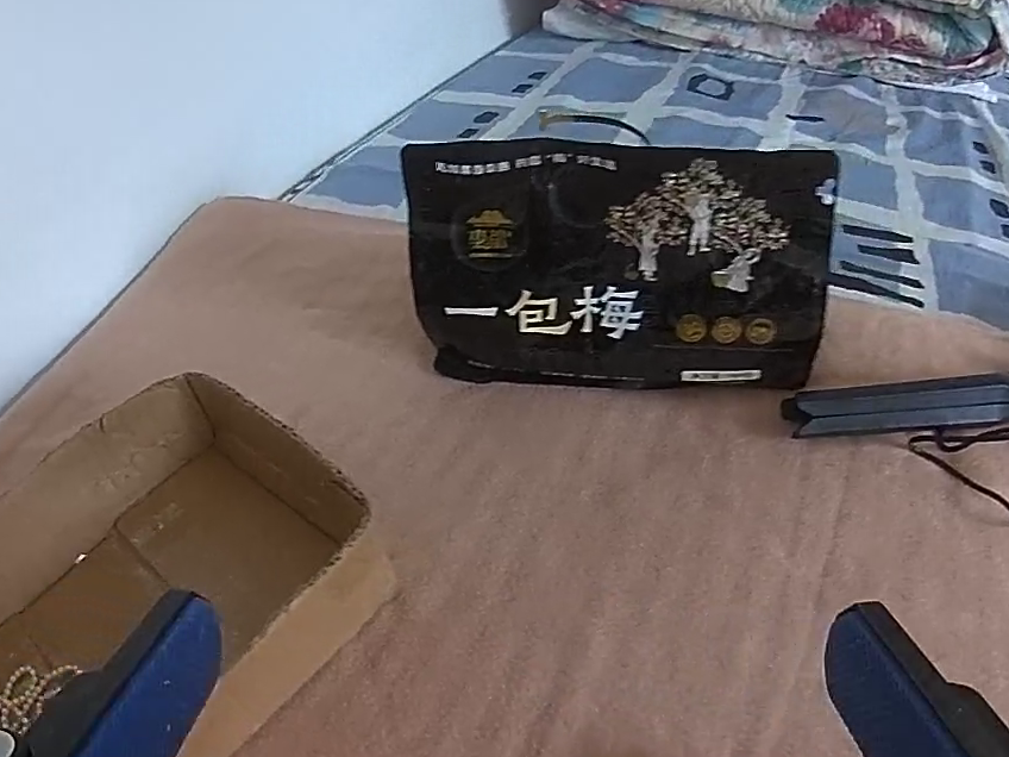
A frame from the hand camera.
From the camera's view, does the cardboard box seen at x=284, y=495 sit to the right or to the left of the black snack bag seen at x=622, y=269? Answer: left
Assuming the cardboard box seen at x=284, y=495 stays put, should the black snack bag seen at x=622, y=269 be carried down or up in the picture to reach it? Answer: down
